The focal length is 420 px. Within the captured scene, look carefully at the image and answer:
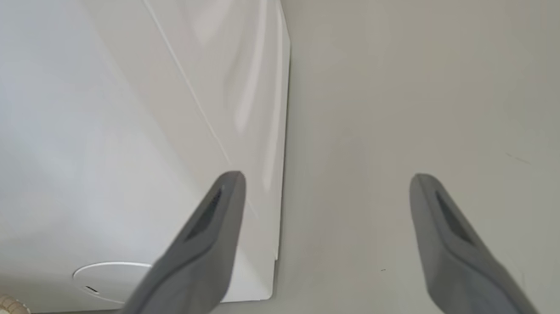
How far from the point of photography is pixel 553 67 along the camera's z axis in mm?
482

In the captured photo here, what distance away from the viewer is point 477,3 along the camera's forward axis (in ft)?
1.977

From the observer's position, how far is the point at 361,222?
0.419 m

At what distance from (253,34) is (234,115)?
4.80 inches

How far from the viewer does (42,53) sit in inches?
6.57

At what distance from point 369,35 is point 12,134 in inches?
20.14

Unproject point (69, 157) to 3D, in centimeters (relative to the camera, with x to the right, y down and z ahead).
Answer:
(-10.4, 0.0, 21.6)

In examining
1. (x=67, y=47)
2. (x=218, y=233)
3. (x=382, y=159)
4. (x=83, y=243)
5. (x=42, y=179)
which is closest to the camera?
(x=218, y=233)

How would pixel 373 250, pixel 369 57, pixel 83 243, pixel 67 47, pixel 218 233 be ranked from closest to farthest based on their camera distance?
pixel 218 233
pixel 67 47
pixel 83 243
pixel 373 250
pixel 369 57

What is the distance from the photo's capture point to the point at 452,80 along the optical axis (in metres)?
0.513

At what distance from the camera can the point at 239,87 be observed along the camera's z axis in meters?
0.345

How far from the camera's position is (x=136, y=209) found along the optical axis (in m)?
0.251

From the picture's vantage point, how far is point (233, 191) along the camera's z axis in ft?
0.320

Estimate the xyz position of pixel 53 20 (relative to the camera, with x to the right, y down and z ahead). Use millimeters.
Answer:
(-83, -50, 155)

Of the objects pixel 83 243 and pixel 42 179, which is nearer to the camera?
pixel 42 179

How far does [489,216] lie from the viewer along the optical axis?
386 millimetres

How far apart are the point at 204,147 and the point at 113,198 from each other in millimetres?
58

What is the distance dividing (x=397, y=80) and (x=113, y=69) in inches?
17.00

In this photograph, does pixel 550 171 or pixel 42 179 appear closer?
pixel 42 179

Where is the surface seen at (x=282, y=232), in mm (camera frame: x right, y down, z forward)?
(5, 76, 434)

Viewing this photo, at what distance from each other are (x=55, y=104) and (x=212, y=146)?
105 millimetres

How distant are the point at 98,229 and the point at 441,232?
23.7 centimetres

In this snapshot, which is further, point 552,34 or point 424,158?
point 552,34
